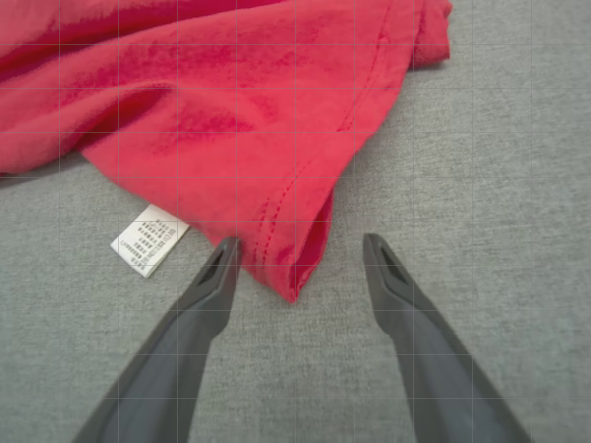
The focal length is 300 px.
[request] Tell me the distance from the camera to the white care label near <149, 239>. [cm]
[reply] 13.2 centimeters
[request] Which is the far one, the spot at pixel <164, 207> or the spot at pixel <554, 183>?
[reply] The spot at pixel <164, 207>
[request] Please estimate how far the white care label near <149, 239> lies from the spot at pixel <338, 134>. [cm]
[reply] 9.2 centimeters
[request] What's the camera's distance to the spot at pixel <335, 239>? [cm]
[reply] 11.5 centimeters
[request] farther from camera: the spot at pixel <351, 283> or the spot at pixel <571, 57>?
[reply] The spot at pixel <571, 57>
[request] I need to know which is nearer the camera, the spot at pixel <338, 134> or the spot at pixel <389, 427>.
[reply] The spot at pixel <389, 427>
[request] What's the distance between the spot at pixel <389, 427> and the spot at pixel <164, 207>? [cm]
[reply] 11.5 centimeters
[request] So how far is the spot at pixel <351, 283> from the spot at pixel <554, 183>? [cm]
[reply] 8.0 centimeters
